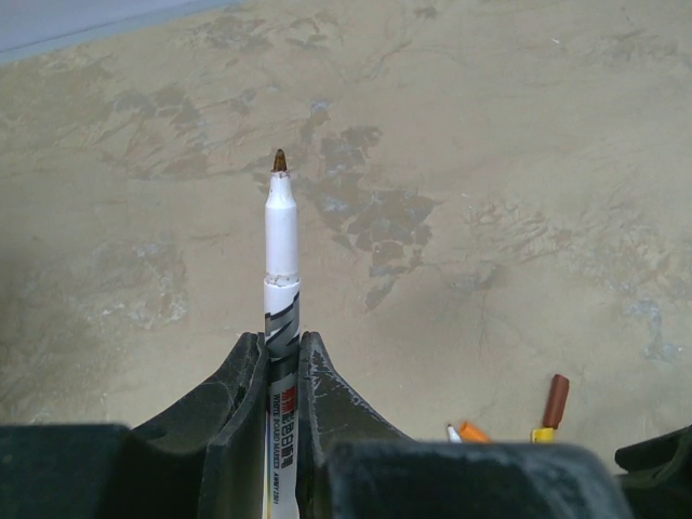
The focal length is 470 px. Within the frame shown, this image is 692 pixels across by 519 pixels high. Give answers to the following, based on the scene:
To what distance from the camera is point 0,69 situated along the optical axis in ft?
1.361

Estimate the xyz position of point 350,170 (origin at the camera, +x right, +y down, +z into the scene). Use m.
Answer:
(0.003, -0.081, 0.427)

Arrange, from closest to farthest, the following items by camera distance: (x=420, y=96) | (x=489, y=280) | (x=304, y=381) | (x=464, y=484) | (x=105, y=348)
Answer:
(x=464, y=484), (x=304, y=381), (x=105, y=348), (x=489, y=280), (x=420, y=96)

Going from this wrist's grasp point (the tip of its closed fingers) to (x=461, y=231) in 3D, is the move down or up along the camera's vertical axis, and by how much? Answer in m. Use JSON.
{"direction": "up", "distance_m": 0.050}

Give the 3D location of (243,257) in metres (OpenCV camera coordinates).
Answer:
(-0.088, -0.001, 0.392)

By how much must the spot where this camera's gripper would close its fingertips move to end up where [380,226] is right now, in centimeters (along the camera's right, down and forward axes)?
(4.8, -5.4, 26.8)

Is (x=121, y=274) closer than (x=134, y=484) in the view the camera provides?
No

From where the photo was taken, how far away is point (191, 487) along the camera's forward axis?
47mm

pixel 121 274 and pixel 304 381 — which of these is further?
pixel 121 274

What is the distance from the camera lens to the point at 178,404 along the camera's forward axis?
86 millimetres

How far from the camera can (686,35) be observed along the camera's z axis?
515 millimetres

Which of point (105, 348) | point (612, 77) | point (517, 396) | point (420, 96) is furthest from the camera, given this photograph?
point (612, 77)

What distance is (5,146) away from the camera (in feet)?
1.295

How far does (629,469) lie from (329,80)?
1.304 feet

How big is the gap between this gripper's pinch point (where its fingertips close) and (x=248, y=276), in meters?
0.250

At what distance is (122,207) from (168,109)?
0.338 ft

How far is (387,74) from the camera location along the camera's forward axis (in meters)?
0.461

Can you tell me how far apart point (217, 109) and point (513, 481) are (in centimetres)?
44.5

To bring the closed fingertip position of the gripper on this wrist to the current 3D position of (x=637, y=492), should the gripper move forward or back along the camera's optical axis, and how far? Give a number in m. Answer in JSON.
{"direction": "forward", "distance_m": 0.111}

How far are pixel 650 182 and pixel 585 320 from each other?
157 mm

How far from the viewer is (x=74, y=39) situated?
1.421 feet

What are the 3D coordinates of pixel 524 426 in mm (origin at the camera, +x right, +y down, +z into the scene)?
(142, 134, 381)

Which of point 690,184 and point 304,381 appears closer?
point 304,381

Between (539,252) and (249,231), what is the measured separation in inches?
10.09

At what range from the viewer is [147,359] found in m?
0.360

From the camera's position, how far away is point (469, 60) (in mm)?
476

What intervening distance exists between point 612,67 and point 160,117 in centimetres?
45.2
